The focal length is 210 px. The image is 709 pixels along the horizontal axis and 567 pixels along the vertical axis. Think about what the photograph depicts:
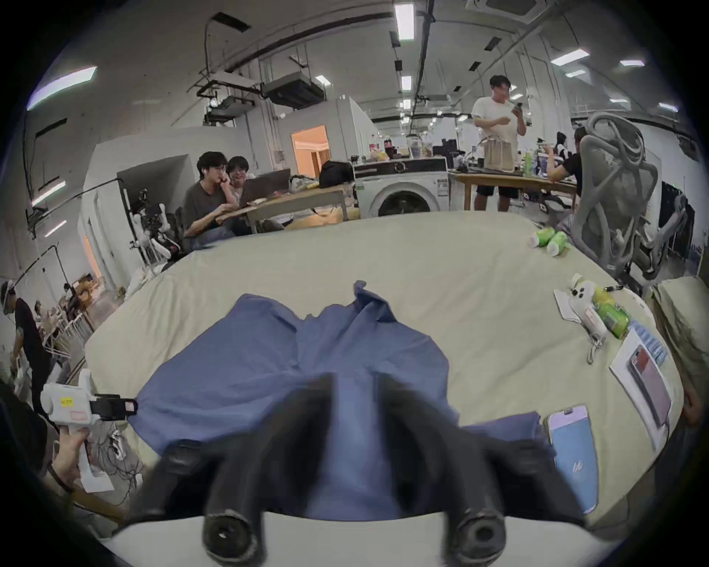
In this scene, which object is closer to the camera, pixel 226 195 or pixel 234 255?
pixel 234 255

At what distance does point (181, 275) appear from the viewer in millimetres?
762

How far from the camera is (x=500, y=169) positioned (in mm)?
963

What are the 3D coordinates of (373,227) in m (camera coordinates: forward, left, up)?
(0.858, -0.079, 0.236)

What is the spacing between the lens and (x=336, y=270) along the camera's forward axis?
543 mm

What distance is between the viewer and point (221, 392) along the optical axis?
0.816 feet

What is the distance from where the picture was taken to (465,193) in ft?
3.74

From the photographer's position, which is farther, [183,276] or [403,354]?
[183,276]

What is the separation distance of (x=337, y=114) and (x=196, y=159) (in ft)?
12.78

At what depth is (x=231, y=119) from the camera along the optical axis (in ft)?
13.55

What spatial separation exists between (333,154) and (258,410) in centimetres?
641.6

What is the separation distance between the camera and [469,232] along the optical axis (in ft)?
2.14

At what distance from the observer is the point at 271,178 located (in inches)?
54.17

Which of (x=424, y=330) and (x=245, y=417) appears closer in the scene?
(x=245, y=417)

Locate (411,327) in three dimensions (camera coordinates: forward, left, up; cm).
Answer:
(31.1, -8.7, -6.8)

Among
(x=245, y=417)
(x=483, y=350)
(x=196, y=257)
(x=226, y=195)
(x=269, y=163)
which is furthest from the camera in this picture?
(x=269, y=163)

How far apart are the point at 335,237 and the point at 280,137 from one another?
6.32 m

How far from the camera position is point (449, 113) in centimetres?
563.3

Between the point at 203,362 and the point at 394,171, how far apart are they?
1.28 metres

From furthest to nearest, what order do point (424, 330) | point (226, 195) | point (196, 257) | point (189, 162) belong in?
1. point (189, 162)
2. point (226, 195)
3. point (196, 257)
4. point (424, 330)

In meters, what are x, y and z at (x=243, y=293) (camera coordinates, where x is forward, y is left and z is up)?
(0.516, 0.299, -0.026)

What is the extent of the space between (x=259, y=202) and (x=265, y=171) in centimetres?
525.4

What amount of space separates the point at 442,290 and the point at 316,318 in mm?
248
